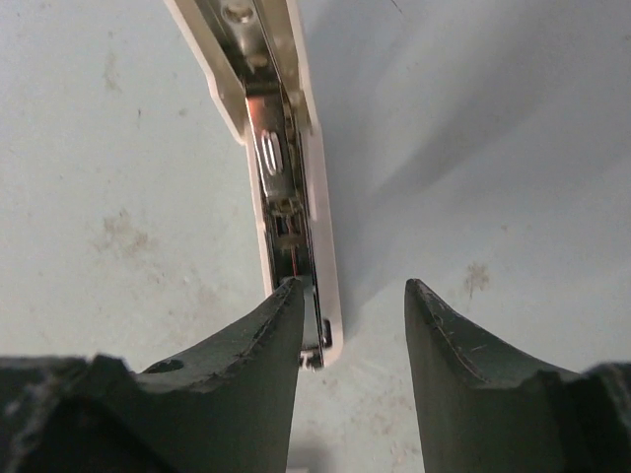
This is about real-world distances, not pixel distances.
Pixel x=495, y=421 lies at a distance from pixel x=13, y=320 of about 205 mm.
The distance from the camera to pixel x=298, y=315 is 134 mm.
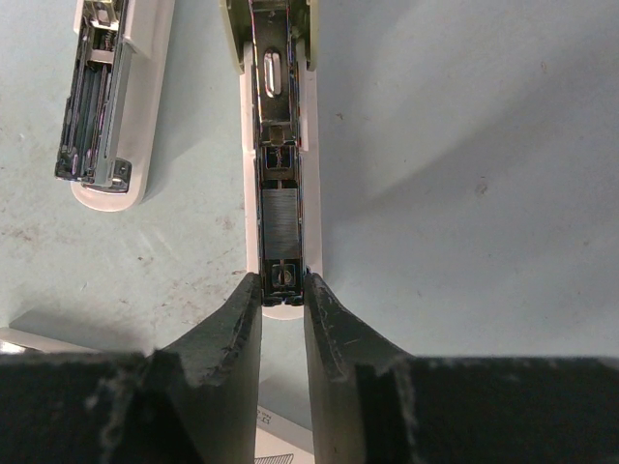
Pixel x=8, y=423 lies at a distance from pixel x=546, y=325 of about 186 mm.
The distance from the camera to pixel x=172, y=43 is 169 mm.
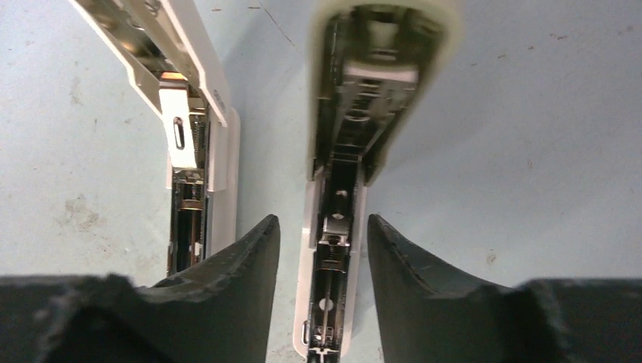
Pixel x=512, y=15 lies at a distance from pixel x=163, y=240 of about 214 mm.
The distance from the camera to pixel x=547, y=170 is 167 mm.
